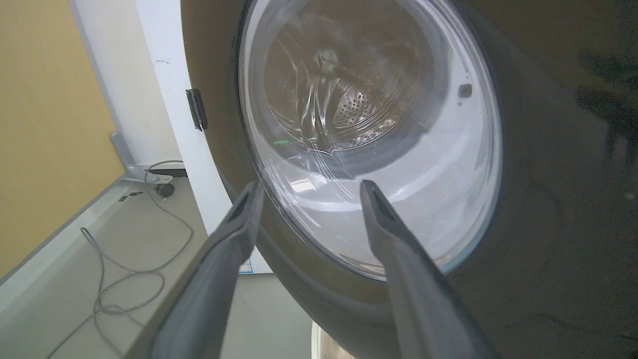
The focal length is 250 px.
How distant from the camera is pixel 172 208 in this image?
2.992ft

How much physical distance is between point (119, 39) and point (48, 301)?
2.687 ft

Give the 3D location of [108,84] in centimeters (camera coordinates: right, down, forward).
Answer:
(-75.9, -32.8, 86.7)

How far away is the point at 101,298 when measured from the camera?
0.611 metres

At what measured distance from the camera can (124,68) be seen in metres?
0.842

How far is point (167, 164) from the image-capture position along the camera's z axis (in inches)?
41.46

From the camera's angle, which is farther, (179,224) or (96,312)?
(179,224)

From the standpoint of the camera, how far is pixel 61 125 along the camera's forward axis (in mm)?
726

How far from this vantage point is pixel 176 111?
0.399 m

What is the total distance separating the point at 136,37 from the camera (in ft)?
2.611

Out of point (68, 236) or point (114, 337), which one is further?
point (68, 236)

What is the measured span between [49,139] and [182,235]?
0.485 meters

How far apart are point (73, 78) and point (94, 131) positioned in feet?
0.595

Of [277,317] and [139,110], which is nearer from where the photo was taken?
[277,317]

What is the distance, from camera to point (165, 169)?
3.448 feet

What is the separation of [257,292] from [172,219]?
456mm

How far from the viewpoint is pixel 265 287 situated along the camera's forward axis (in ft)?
2.055

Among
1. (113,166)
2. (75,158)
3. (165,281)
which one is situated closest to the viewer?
(165,281)

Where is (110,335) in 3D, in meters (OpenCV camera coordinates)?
(-0.473, 0.375, 0.535)

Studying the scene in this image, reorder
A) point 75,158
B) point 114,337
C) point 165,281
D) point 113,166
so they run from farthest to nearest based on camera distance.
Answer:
point 113,166 > point 75,158 > point 165,281 > point 114,337

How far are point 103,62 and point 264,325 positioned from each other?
1008 millimetres

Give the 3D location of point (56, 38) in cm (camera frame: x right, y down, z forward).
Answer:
(-78.8, -40.9, 68.8)

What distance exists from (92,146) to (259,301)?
80.4cm
